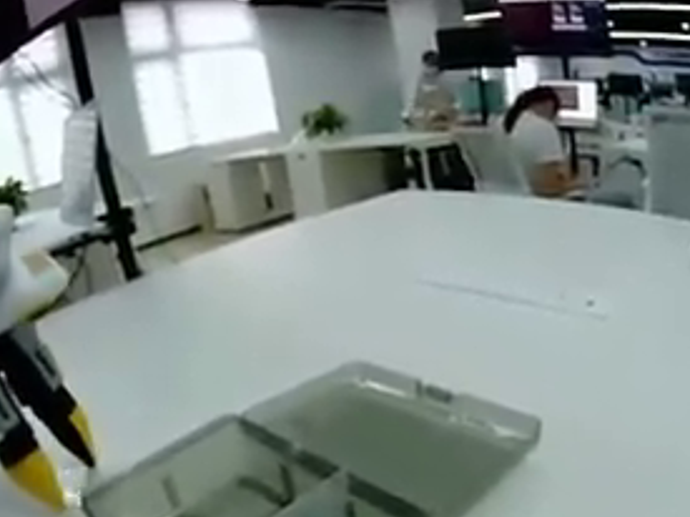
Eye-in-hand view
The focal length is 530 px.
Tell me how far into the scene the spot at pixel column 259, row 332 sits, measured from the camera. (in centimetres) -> 58.4 cm.
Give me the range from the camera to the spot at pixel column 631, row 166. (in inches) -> 92.2 in.
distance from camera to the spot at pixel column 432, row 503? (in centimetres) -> 25.1 cm.
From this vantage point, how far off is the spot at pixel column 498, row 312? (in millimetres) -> 562 mm.
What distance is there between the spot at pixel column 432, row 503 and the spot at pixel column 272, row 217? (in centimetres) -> 512.2 cm.
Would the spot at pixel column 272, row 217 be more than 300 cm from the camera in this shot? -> Yes.
